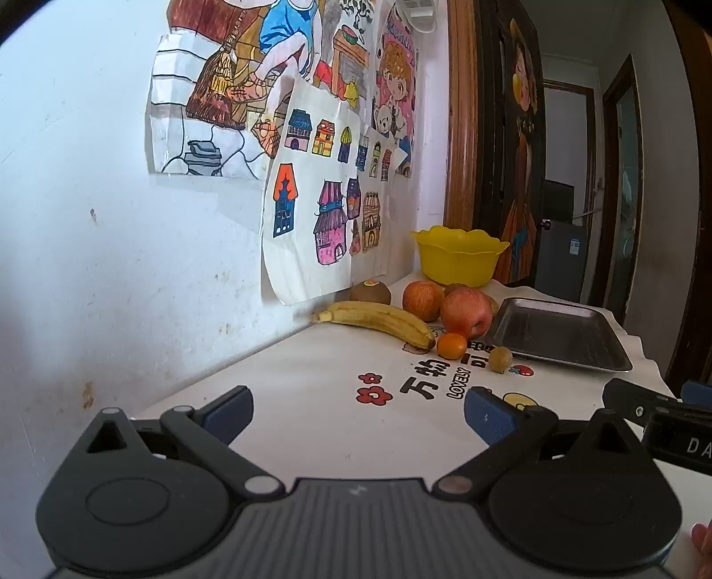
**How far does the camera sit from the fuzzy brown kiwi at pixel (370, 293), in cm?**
47 centimetres

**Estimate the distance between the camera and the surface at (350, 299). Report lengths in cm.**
47 centimetres

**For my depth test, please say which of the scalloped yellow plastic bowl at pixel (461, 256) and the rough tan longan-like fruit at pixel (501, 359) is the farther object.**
the scalloped yellow plastic bowl

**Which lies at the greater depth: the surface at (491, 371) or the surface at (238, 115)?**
the surface at (491, 371)

